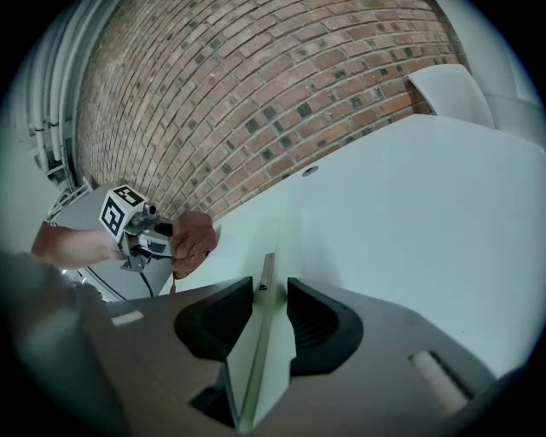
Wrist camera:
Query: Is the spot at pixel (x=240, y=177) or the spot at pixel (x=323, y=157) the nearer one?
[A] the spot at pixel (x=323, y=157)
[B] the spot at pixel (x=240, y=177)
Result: A
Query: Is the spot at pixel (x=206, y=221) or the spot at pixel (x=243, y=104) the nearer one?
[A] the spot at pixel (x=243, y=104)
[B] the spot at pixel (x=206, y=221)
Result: B
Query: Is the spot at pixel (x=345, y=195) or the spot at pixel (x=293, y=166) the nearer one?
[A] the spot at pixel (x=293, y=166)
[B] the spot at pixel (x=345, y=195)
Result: B
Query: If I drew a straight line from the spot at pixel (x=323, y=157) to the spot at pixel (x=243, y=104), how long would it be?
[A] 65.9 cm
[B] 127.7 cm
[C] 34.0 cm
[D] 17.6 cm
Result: C
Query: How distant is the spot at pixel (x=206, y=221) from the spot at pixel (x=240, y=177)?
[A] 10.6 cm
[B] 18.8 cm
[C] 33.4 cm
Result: C
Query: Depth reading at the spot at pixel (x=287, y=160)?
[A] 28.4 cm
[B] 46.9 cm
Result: B
